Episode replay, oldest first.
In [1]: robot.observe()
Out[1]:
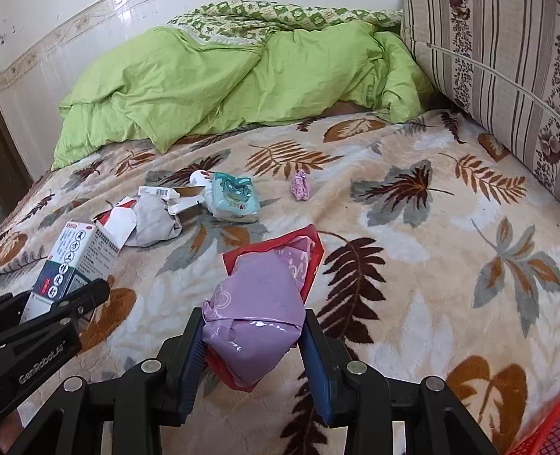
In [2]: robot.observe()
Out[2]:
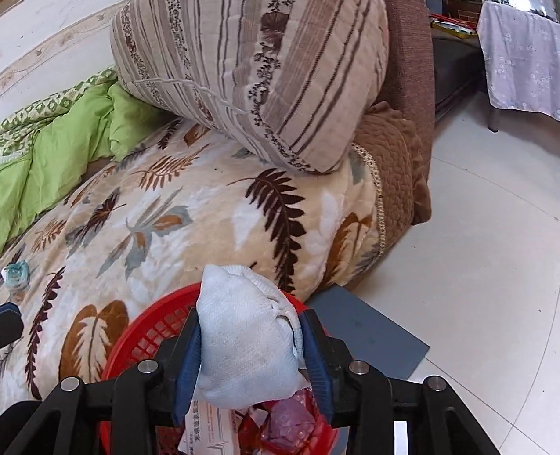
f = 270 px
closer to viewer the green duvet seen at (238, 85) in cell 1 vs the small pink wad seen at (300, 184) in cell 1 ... The small pink wad.
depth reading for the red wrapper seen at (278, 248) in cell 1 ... 12.5 centimeters.
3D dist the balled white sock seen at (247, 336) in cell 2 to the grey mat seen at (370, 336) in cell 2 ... 30.0 centimeters.
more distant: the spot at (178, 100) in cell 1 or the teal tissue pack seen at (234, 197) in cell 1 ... The spot at (178, 100) in cell 1.
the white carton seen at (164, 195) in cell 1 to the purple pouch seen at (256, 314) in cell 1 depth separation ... 21.0 centimeters.
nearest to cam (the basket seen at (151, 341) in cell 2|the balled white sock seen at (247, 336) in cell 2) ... The balled white sock.
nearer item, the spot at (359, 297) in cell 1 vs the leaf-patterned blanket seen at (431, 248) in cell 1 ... The spot at (359, 297) in cell 1.
